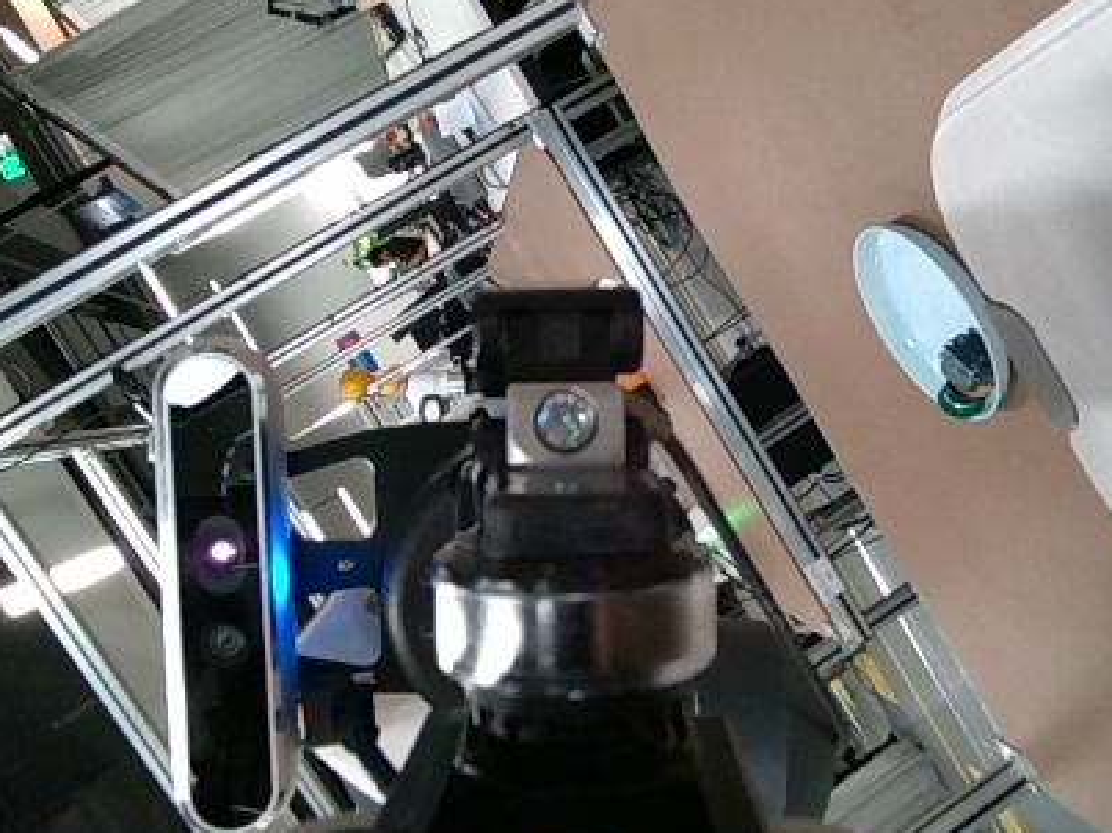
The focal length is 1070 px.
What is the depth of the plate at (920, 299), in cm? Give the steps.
Real size ≈ 17.3 cm
Opposite edges: (877, 226), (989, 413)
Size in the image = √((989 - 877)² + (413 - 226)²) = 218 px
Distance = focal length · real size / size in the image = 1070 · 17.3 / 218 = 84.9 cm
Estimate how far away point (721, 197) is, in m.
1.21
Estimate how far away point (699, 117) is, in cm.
112.2
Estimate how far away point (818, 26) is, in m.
0.79
